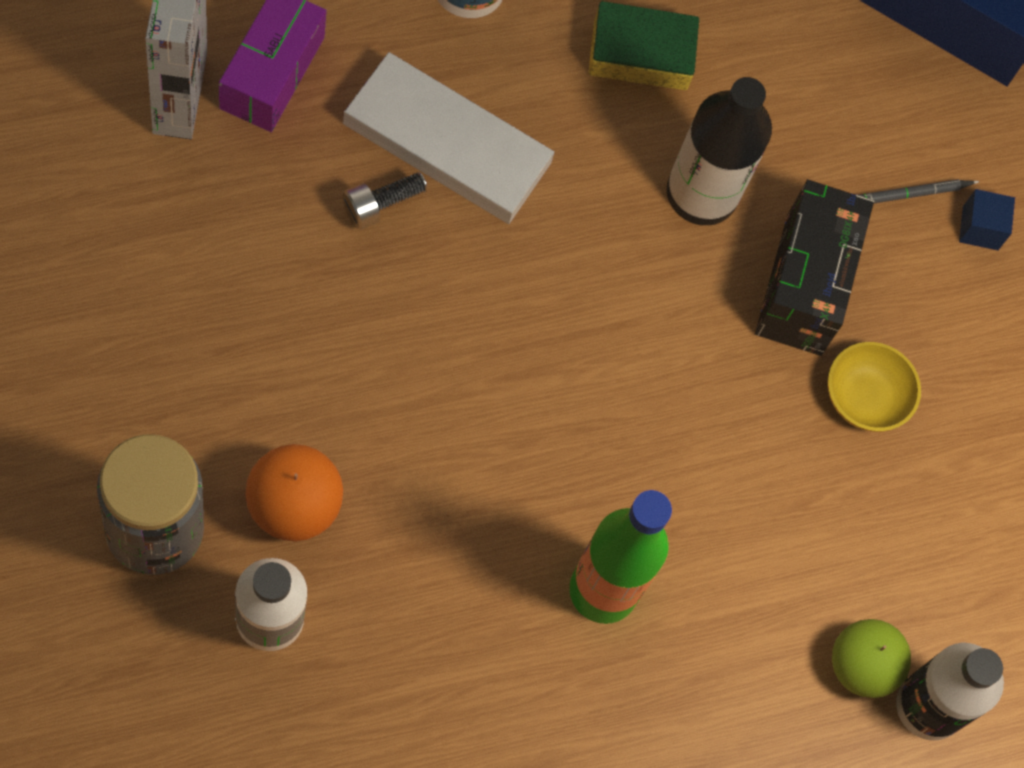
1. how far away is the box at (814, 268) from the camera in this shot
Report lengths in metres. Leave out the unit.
1.90
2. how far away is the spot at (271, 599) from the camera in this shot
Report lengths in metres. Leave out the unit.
1.70
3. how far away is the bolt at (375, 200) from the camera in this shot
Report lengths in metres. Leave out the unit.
1.93
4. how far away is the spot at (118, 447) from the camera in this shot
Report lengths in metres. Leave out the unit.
1.71
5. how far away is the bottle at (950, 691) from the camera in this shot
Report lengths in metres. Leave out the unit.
1.74
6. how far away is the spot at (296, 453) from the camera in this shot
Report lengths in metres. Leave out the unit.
1.79
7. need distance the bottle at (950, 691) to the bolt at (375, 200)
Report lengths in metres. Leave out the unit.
0.65
